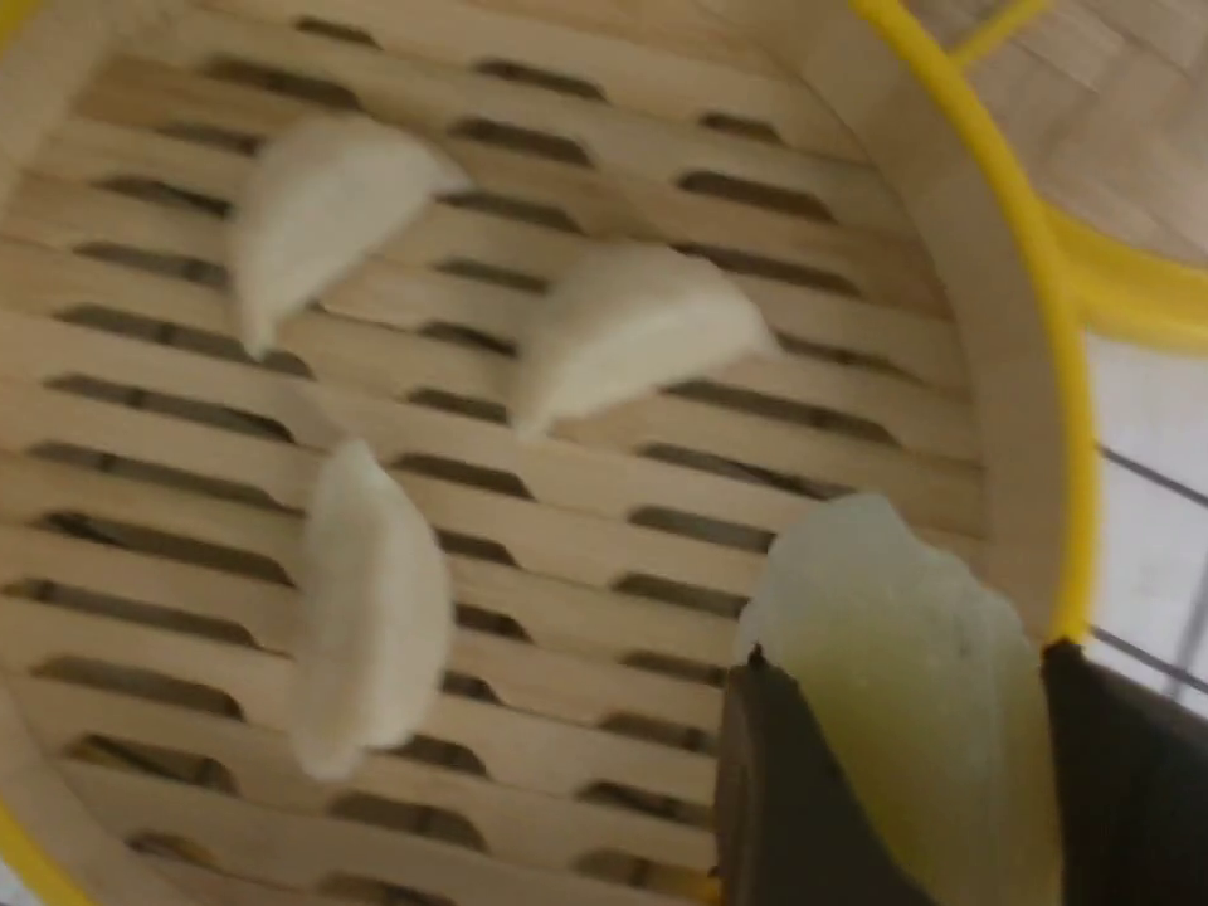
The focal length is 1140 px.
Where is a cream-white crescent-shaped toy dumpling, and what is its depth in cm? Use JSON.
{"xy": [347, 178], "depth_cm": 23.6}
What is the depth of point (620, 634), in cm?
23.3
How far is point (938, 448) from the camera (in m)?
0.235
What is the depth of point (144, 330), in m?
0.243
